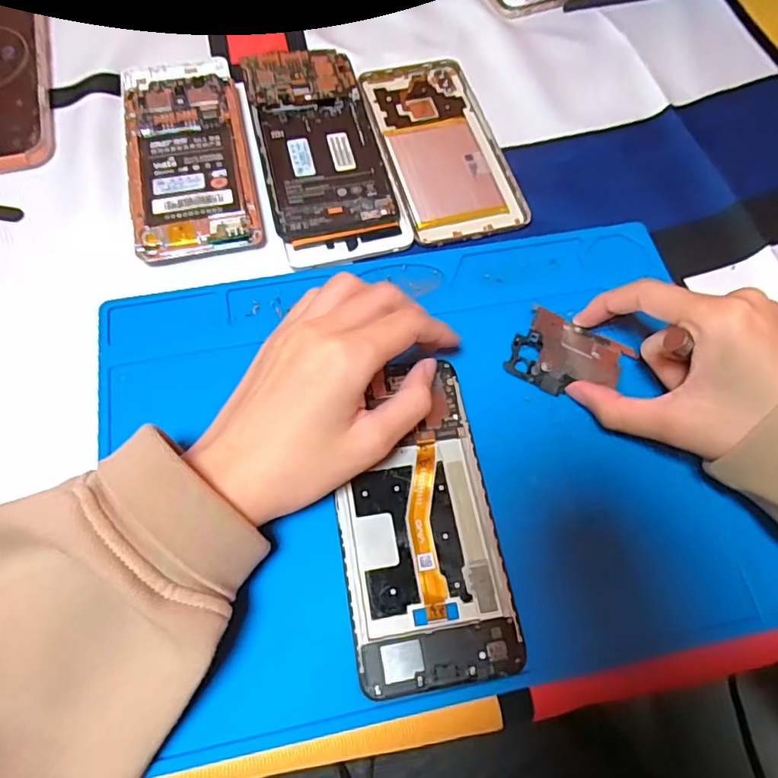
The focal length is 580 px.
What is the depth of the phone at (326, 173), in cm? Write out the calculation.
Opposite edges: (303, 49), (351, 260)
Real span across the line of sight: about 13.5 cm
Span in the image = sqrt((351 - 303)^2 + (260 - 49)^2) = 216 px
Depth = focal length * real span / span in the image = 580 * 13.5 / 216 = 36.2 cm
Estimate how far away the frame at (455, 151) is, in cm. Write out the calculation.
Opposite edges: (409, 64), (475, 238)
Real span across the line of sight: about 12.0 cm
Span in the image = sqrt((475 - 409)^2 + (238 - 64)^2) = 186 px
Depth = focal length * real span / span in the image = 580 * 12.0 / 186 = 37.4 cm
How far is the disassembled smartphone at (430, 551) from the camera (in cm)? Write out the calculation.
Opposite edges: (438, 362), (508, 675)
Real span across the line of sight: about 15.0 cm
Span in the image = sqrt((508 - 438)^2 + (675 - 362)^2) = 321 px
Depth = focal length * real span / span in the image = 580 * 15.0 / 321 = 27.1 cm
